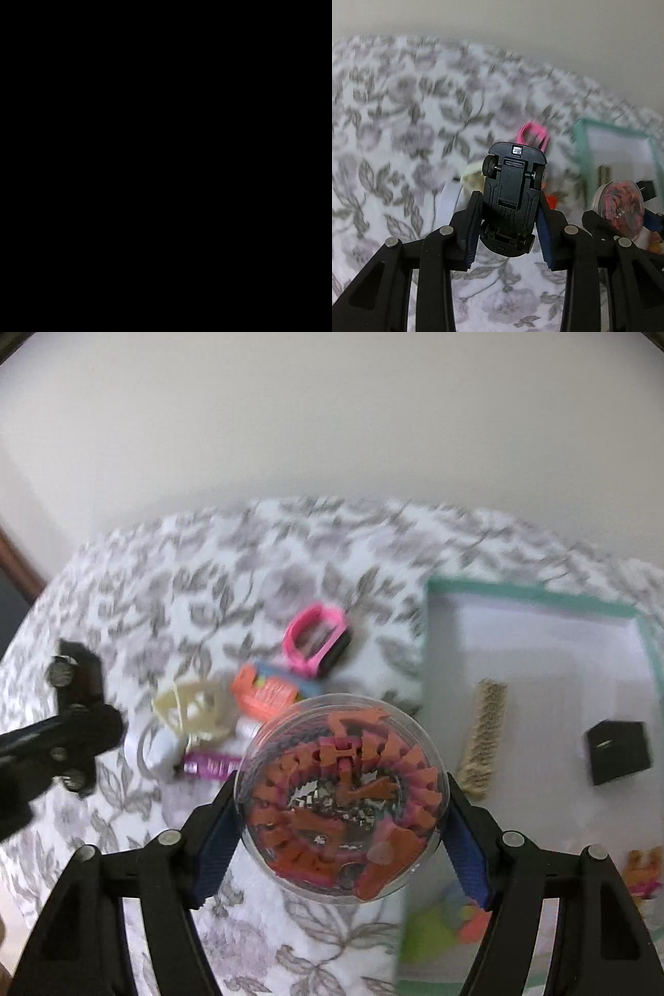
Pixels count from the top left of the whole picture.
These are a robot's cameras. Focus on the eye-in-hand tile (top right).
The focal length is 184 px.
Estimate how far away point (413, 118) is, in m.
0.28
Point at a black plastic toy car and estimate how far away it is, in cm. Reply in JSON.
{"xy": [511, 198], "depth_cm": 10.1}
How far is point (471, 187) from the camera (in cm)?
20.5
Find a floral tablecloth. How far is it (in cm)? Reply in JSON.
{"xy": [357, 138], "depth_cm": 23.4}
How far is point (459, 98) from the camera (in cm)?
31.0
